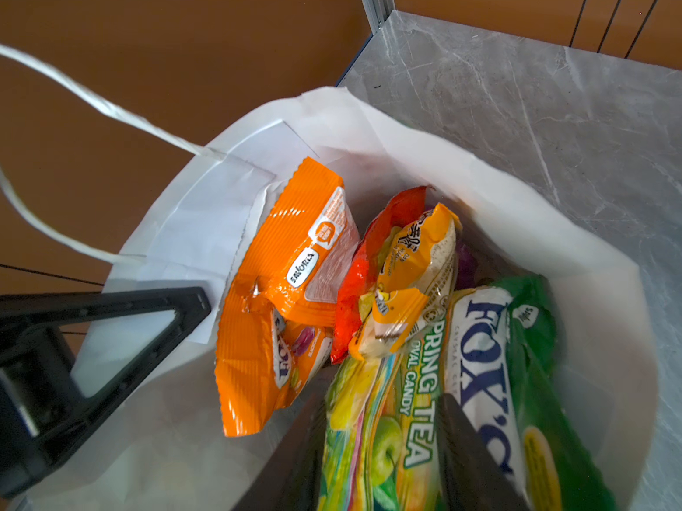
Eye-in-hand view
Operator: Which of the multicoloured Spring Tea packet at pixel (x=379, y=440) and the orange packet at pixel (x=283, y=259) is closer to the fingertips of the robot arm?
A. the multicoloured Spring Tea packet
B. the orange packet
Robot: A
